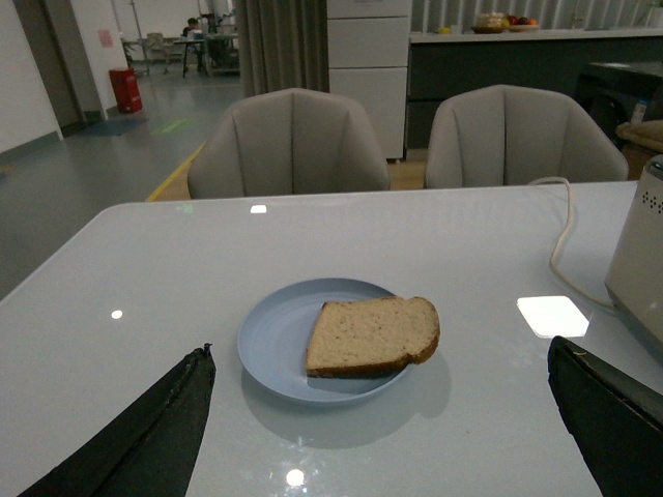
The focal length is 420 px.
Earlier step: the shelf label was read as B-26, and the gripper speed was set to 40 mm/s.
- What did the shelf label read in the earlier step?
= The shelf label read B-26.
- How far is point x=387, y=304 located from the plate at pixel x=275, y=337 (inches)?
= 5.2
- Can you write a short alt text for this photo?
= A slice of bread rests on a plate on a shiny table, with two chairs behind it and a robot gripper in front.
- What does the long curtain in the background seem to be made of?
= The curtain seems to be made of fabric.
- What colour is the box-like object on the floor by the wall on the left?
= Bright red
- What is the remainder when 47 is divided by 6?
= The remainder is 5.
